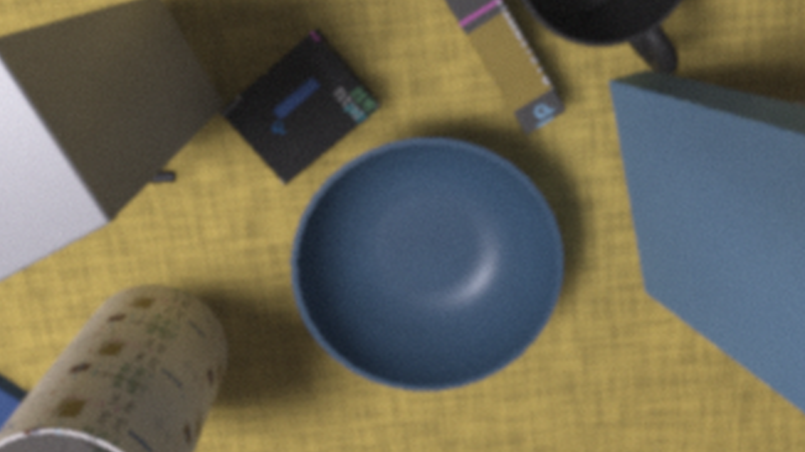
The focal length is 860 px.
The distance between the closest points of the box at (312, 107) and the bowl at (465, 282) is 1.5 centimetres.
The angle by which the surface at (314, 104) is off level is 0 deg.
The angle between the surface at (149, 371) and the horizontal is 90 deg.
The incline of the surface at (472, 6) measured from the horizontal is 0 deg.
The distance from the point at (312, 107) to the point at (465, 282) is 12.7 centimetres.
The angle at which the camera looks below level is 71 deg.
